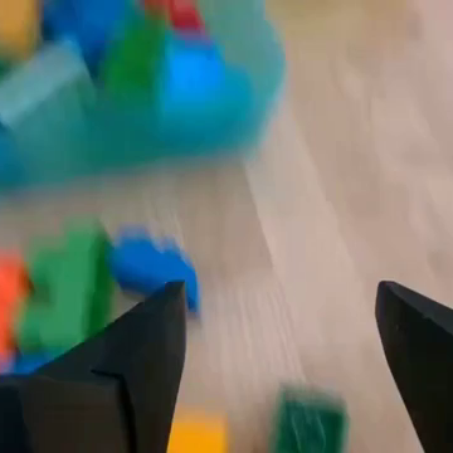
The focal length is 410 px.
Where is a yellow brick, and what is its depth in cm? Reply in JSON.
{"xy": [199, 429], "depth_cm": 16.4}
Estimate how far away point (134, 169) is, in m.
0.261
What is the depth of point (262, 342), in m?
0.214
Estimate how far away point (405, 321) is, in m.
0.089
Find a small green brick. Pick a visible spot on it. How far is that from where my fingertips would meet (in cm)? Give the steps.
Where the fingertips would meet: at (287, 300), depth ≈ 10.9 cm
Small green brick: at (311, 419), depth ≈ 17.7 cm
Ahead = object depth - fingertip depth = 17.7 - 10.9 = 6.8 cm
Right of the fingertips ≈ 1.7 cm
Down from the fingertips ≈ 6.3 cm
Distance = sqrt(ahead^2 + right^2 + down^2) = sqrt(6.8^2 + 1.7^2 + 6.3^2) = 9.4 cm
